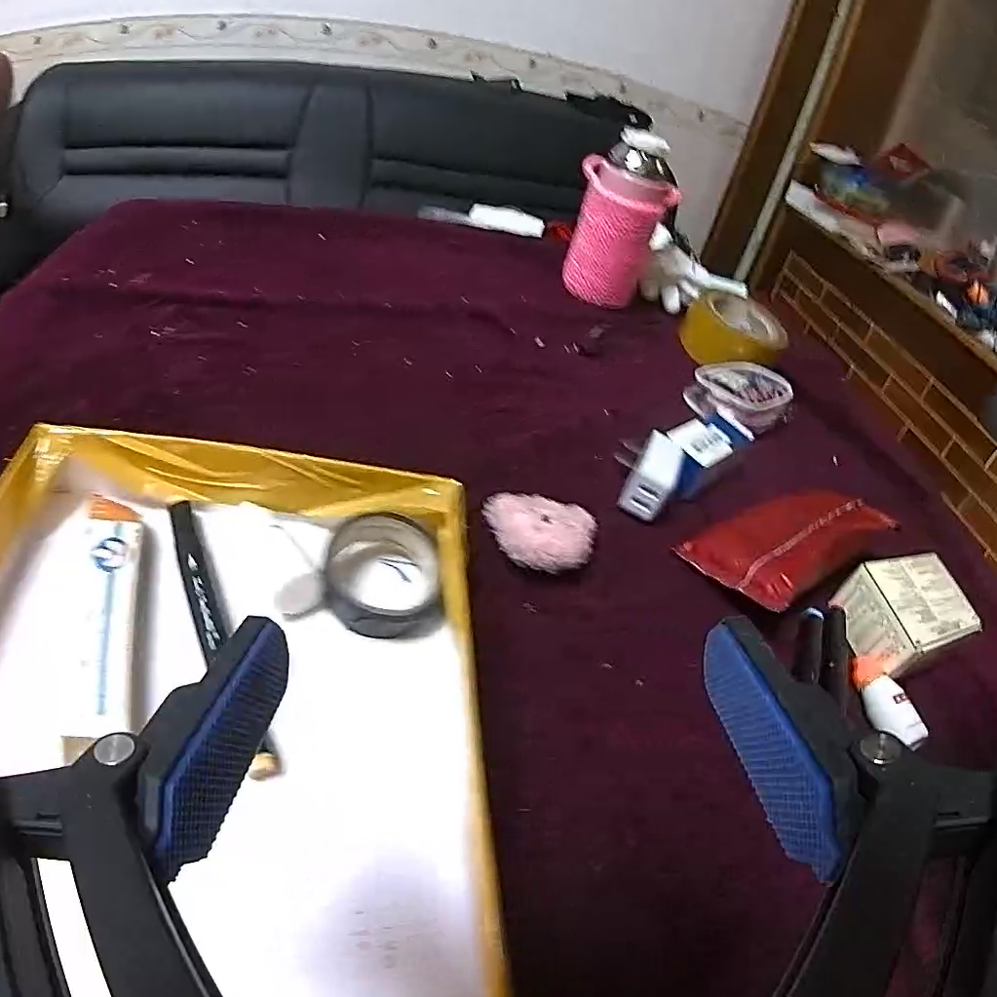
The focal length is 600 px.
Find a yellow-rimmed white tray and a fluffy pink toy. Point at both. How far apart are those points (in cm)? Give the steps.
Yellow-rimmed white tray: at (340, 913), depth ≈ 16.0 cm
Fluffy pink toy: at (546, 535), depth ≈ 29.6 cm
Gap across the image ≈ 14.5 cm
Depth gap = 29.6 - 16.0 = 13.6 cm
Straight-line distance = sqrt(gap across the image^2 + depth gap^2) = sqrt(14.5^2 + 13.6^2) = 19.9 cm
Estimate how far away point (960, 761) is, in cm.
26.1
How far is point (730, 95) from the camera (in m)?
1.597
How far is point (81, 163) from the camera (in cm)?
106.2
